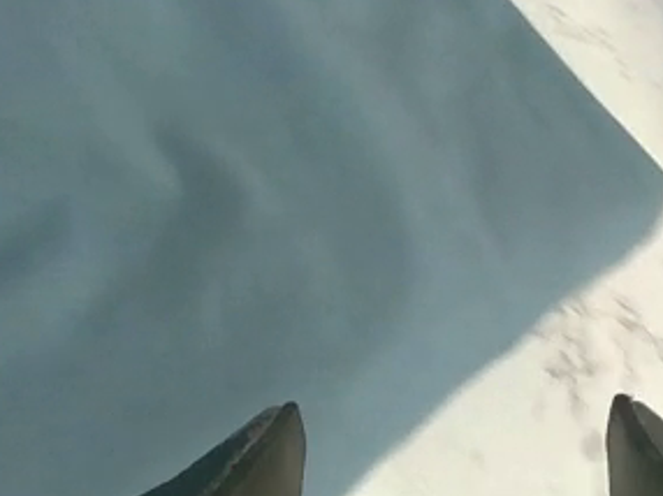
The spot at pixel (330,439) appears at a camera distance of 9.6 inches.
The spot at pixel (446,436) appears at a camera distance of 13.3 inches.
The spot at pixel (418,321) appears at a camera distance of 9.8 inches.
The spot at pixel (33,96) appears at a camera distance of 9.6 inches.
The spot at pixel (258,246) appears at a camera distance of 9.7 inches.
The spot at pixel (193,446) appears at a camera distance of 9.1 inches.
